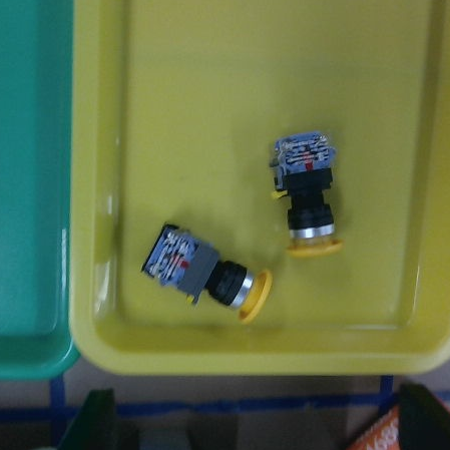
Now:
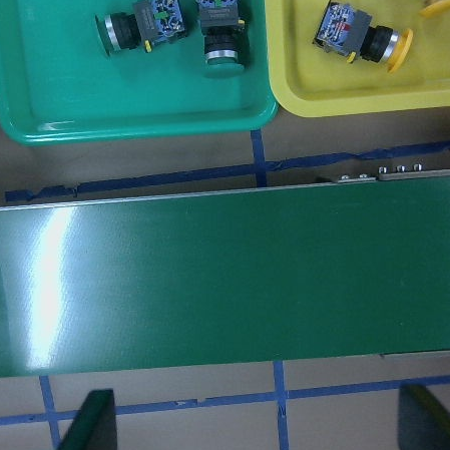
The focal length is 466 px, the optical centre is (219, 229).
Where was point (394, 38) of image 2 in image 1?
[247, 283]
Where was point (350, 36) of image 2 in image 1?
[188, 275]
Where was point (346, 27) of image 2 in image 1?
[183, 264]
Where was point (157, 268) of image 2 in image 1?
out of view
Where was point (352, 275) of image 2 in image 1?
out of view
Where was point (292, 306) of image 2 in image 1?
out of view
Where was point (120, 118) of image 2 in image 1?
out of view
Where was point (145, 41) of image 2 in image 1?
out of view
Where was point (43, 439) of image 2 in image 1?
out of view
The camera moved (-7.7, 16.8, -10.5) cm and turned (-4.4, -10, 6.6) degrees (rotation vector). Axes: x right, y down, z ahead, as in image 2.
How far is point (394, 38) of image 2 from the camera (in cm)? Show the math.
Same point in image 1: (247, 283)
Lens distortion: small
With the camera's turn undone = (247, 283) rotated by (4.4, 10, -6.6) degrees = (334, 240)
Shift in y = 240 - 38 = 202 px
Pixels from centre = 240 - 229 = 11 px
Depth = (focal length * move down - pixels from centre * move ahead) / shift = (466 * 16.8 - 11 * (-10.5)) / 202 = (7828.8 - (-115.5)) / 202 = 7944.3 / 202 = 39.3 cm
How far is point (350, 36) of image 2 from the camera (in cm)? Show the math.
Same point in image 1: (188, 275)
Lens distortion: small
With the camera's turn undone = (188, 275) rotated by (4.4, 10, -6.6) degrees = (273, 238)
Shift in y = 238 - 36 = 202 px
Pixels from centre = 238 - 229 = 9 px
Depth = (focal length * move down - pixels from centre * move ahead) / shift = (466 * 16.8 - 9 * (-10.5)) / 202 = (7828.8 - (-94.5)) / 202 = 7923.3 / 202 = 39.2 cm
